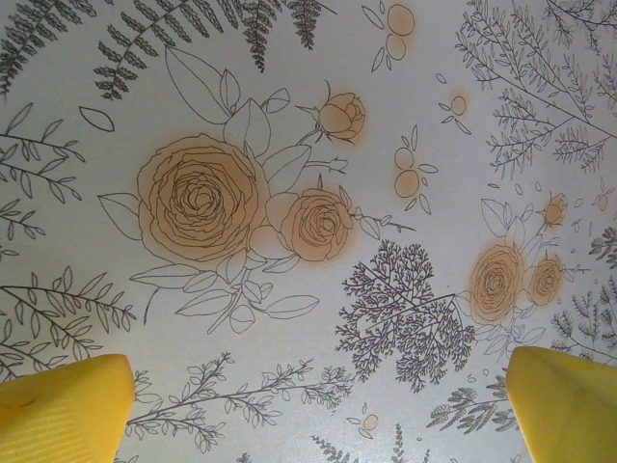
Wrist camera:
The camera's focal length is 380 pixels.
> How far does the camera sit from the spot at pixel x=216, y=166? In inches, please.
4.6
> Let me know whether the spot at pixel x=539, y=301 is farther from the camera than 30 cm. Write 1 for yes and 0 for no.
0
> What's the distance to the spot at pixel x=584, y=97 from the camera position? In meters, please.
0.199
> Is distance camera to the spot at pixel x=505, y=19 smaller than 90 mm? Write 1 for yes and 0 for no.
0
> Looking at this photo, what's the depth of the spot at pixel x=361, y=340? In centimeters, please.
15.2
